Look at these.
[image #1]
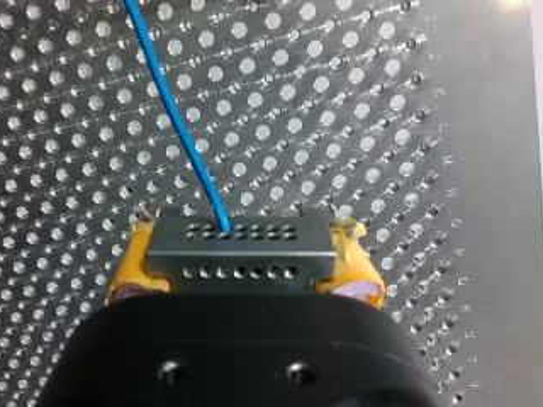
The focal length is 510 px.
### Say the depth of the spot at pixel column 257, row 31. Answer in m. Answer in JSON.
{"answer_m": 0.296}

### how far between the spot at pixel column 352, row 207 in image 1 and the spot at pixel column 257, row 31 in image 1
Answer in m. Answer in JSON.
{"answer_m": 0.122}

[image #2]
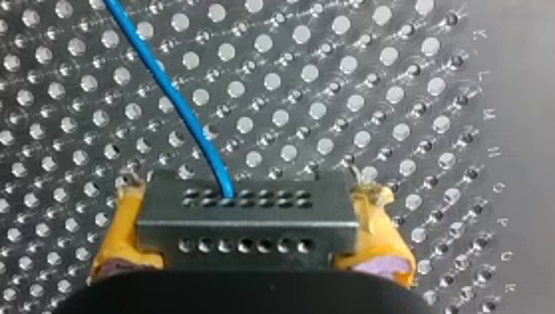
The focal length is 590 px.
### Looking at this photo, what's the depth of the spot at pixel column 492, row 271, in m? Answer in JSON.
{"answer_m": 0.336}

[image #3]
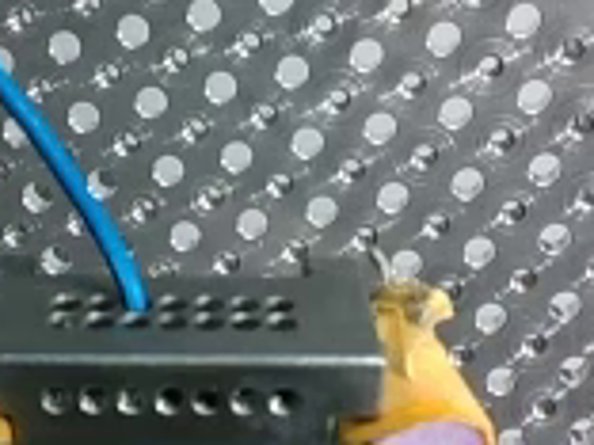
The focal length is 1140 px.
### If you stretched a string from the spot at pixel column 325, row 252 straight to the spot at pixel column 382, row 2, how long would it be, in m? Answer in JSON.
{"answer_m": 0.072}

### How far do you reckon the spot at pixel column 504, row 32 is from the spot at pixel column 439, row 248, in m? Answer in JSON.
{"answer_m": 0.062}

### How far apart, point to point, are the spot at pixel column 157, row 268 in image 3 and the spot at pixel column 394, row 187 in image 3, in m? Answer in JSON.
{"answer_m": 0.072}

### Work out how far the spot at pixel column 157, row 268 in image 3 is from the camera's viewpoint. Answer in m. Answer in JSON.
{"answer_m": 0.334}

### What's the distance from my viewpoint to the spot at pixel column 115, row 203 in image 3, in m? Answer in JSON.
{"answer_m": 0.328}

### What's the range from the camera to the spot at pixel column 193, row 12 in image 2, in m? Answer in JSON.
{"answer_m": 0.309}

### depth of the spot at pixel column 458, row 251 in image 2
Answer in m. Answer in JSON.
{"answer_m": 0.335}

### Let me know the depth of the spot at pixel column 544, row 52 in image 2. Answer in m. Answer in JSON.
{"answer_m": 0.296}

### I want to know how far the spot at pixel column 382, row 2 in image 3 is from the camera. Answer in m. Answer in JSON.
{"answer_m": 0.306}

